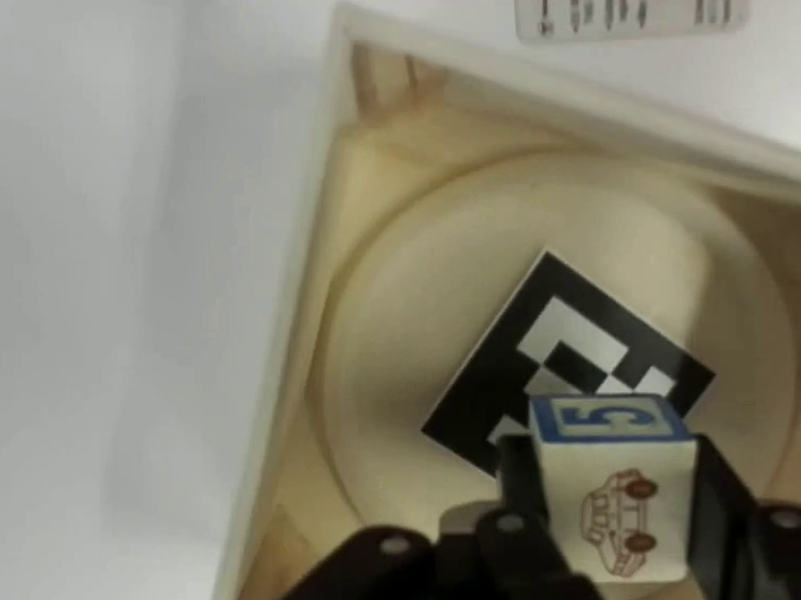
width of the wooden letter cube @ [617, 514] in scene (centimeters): 3
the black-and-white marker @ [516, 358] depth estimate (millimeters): 188
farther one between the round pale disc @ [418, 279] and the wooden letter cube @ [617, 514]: round pale disc
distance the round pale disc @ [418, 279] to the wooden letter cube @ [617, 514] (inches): 3
